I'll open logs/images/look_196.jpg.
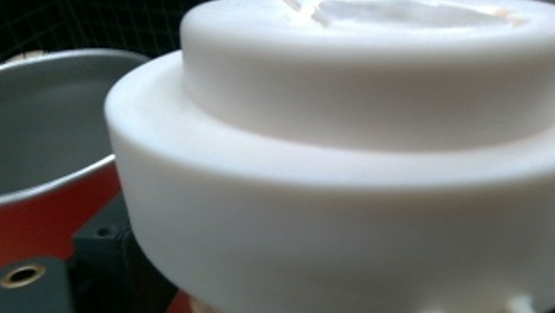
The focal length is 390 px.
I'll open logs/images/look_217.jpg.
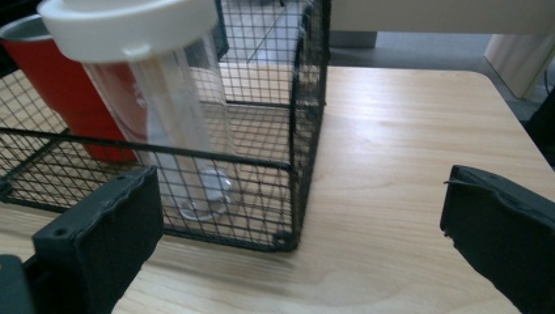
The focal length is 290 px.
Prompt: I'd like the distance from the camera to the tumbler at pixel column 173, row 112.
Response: 17.2 cm

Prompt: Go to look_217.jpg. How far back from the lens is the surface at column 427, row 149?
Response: 30.4 cm

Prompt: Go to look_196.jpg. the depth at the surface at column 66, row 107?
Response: 17.1 cm

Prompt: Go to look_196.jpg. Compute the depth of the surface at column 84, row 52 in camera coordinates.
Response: 16.4 cm

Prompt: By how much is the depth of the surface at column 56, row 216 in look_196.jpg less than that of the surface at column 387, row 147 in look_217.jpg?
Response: 20.4 cm

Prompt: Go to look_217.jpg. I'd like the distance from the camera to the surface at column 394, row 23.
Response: 140.0 cm

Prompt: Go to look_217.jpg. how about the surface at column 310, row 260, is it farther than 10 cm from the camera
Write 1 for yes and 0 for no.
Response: 1

